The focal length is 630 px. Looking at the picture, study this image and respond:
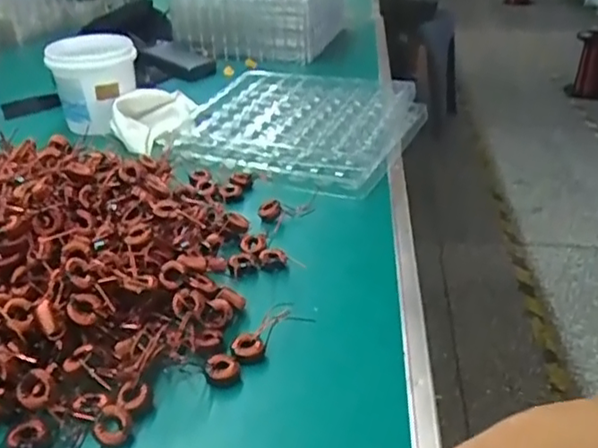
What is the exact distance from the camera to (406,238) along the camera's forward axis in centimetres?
65.7

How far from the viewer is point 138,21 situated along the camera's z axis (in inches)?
48.17

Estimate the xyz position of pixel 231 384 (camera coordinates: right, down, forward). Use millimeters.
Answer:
(-53, 125, 491)

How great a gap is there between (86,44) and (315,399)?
64.1 centimetres

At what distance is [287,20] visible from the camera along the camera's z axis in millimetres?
1120

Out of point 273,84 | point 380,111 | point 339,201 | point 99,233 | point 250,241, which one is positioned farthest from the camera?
point 273,84

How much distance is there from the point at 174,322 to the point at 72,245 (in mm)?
103

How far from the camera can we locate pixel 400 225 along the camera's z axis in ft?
2.227

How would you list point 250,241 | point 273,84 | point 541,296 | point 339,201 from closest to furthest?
point 250,241 → point 339,201 → point 273,84 → point 541,296

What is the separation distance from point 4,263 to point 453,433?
1076 mm

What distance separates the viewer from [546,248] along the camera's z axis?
1.914 m

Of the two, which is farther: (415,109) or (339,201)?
(415,109)

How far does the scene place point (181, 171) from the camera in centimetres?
78.1

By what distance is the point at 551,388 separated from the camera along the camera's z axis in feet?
4.709

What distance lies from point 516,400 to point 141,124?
1006 mm

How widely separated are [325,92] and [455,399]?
2.558 ft

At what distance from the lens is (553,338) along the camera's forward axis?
1.569 metres

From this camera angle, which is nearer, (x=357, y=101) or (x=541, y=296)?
(x=357, y=101)

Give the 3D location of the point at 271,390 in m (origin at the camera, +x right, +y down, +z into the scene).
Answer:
(-0.022, 0.134, 0.510)

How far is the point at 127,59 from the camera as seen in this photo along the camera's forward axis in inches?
35.68

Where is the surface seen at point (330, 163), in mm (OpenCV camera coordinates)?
(39, -74, 773)

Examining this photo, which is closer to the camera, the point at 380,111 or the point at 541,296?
the point at 380,111

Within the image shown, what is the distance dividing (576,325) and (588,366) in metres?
0.137
